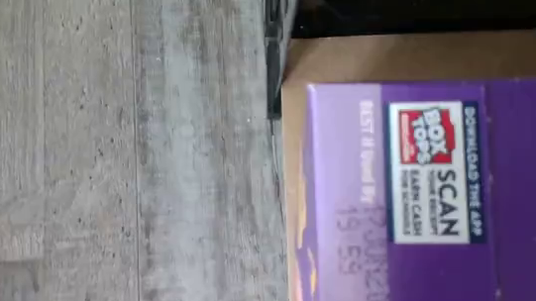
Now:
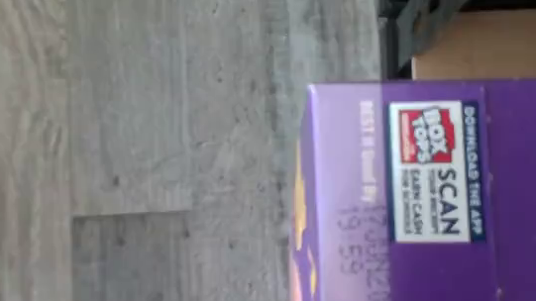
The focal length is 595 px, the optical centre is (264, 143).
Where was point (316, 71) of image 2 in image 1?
[194, 97]
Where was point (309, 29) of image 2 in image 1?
[187, 49]
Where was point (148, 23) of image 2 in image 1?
[0, 41]
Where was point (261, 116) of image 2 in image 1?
[128, 148]
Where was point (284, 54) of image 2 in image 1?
[158, 78]
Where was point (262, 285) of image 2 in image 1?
out of view
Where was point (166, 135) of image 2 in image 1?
[17, 170]
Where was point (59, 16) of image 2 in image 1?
out of view
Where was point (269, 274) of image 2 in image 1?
out of view
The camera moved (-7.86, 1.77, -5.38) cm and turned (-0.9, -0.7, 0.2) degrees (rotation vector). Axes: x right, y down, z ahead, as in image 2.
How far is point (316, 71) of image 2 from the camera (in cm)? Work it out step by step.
Same point in image 1: (194, 97)
Lens distortion: small
Without the rotation = (194, 97) rotated by (0.9, 0.7, -0.2) degrees = (201, 88)
Shift in x = 201 - 316 = -115 px
Pixels from centre = 201 - 264 = -63 px
Depth = (focal length · move right - pixels from centre · move ahead) / shift = (595 · (-7.86) - (-63) · (-5.38)) / (-115) = (-4676.7 - 338.94) / (-115) = -5015.64 / (-115) = 43.6 cm
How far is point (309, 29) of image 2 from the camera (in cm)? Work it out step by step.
Same point in image 1: (187, 49)
Lens distortion: small
Without the rotation = (187, 49) rotated by (0.9, 0.7, -0.2) degrees = (194, 40)
Shift in x = 194 - 309 = -115 px
Pixels from centre = 194 - 264 = -70 px
Depth = (focal length · move right - pixels from centre · move ahead) / shift = (595 · (-7.86) - (-70) · (-5.38)) / (-115) = (-4676.7 - 376.6) / (-115) = -5053.3 / (-115) = 43.9 cm
